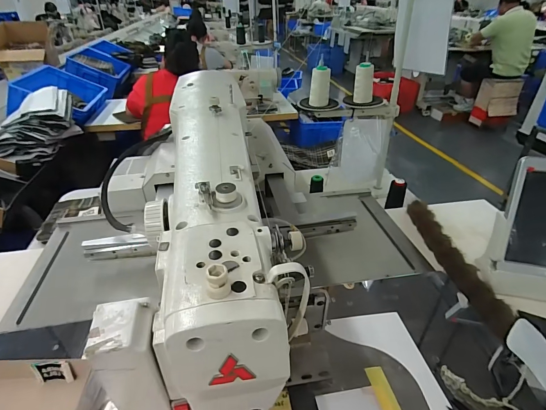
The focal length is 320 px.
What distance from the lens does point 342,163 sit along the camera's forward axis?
1055 millimetres

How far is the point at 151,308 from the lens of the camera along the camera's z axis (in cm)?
26.8

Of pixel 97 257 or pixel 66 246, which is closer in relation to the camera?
pixel 97 257

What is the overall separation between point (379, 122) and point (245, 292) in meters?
0.886

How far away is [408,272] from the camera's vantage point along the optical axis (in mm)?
649

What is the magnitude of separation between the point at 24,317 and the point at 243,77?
1629mm

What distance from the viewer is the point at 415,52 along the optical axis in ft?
2.921

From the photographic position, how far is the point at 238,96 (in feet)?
2.512

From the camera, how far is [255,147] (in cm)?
88.8

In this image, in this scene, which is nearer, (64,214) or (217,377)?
(217,377)

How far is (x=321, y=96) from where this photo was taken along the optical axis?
95.7cm

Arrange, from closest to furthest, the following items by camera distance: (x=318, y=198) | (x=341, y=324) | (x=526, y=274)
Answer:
(x=341, y=324) → (x=526, y=274) → (x=318, y=198)

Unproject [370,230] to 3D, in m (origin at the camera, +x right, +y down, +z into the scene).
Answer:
(0.227, 0.059, 0.765)

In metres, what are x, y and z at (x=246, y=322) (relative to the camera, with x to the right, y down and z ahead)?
(-0.020, 0.089, 0.243)

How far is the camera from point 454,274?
0.625 m

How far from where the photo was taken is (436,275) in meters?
0.644

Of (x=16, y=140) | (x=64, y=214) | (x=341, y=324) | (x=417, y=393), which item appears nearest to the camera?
(x=417, y=393)

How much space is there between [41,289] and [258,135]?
0.648 m

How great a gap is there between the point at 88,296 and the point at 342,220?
0.530m

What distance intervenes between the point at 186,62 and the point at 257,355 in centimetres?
152.3

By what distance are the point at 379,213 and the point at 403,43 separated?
19.32 inches

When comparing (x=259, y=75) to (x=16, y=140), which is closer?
(x=16, y=140)

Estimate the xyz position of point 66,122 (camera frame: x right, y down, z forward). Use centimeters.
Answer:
(-98.1, -39.2, 149.8)
